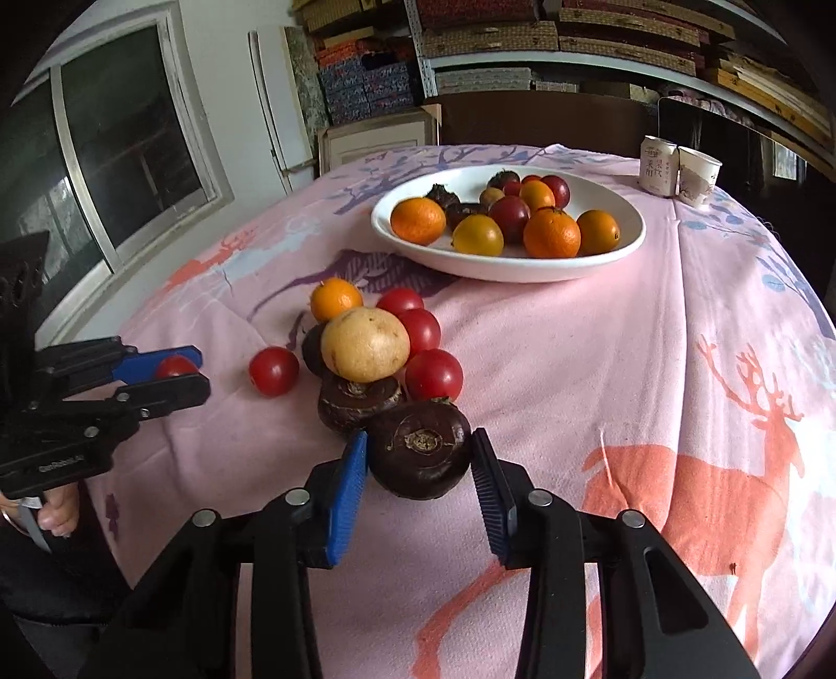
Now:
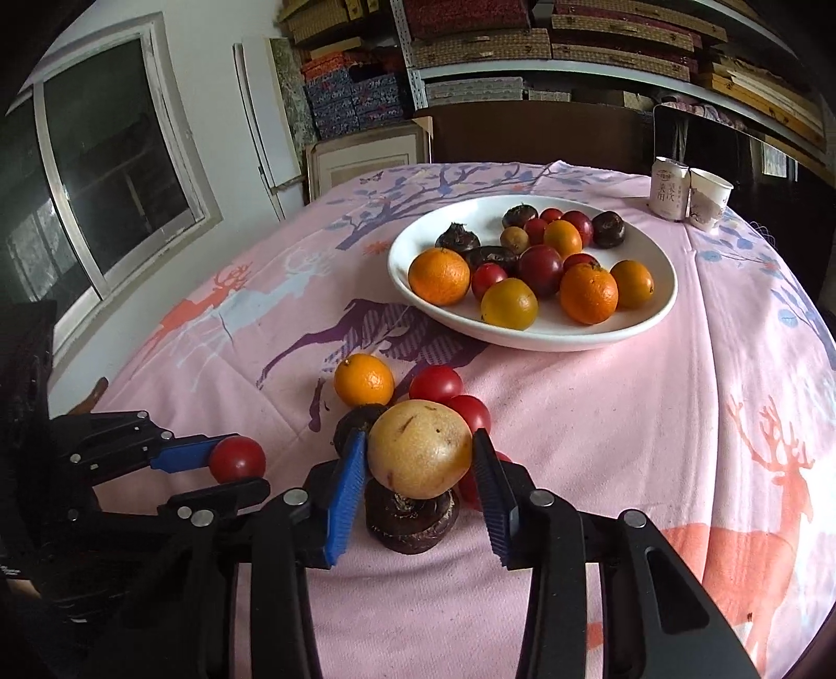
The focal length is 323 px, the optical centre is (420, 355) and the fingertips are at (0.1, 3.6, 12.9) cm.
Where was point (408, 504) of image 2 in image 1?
[358, 388]
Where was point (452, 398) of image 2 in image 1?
[407, 311]
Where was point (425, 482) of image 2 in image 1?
[362, 363]
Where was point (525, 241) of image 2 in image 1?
[500, 198]
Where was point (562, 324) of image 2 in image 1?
[524, 258]
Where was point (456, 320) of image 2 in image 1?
[425, 252]
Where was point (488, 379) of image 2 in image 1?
[449, 306]
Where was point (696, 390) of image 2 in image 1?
[661, 325]
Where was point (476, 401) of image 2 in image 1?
[429, 315]
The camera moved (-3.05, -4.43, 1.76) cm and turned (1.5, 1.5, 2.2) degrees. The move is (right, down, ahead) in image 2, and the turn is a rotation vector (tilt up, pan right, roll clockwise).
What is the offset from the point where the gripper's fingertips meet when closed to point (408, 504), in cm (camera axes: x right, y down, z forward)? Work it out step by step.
Same point in image 1: (358, 388)
Lens distortion: too large to triangulate
Depth ~ 13.0 cm
Right of the camera ~ -0.5 cm
Down from the camera ~ 6.5 cm
Offset = (right, down, depth) - fingertips = (-0.5, 6.5, 13.0) - (0.1, 3.6, 12.9) = (-0.6, 2.9, 0.1) cm
If I closed now, would that point be between the fingertips? no
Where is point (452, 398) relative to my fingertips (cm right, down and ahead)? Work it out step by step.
Same point in image 1: (407, 311)
Lens distortion: small
Without the rotation = (407, 311) rotated by (-1.5, -1.5, -2.2) degrees = (397, 320)
Shift in y = 320 - 398 = -78 px
Pixels from centre = 320 - 355 = -35 px
Depth = (focal length * move down - pixels from centre * move ahead) / shift = (323 * (-4.43) - (-35) * 1.76) / (-78) = (-1430.89 - (-61.6)) / (-78) = -1369.29 / (-78) = 17.6 cm
Right of the camera = (x - centre x) * depth / focal length = (452 - 420) * 17.6 / 323 = 1.7 cm
Down from the camera = (y - centre y) * depth / focal length = (398 - 355) * 17.6 / 323 = 2.3 cm
Offset = (right, down, depth) - fingertips = (1.7, 2.3, 17.6) - (0.1, 3.6, 12.9) = (1.6, -1.3, 4.7) cm
If I closed now, would that point be between the fingertips? no
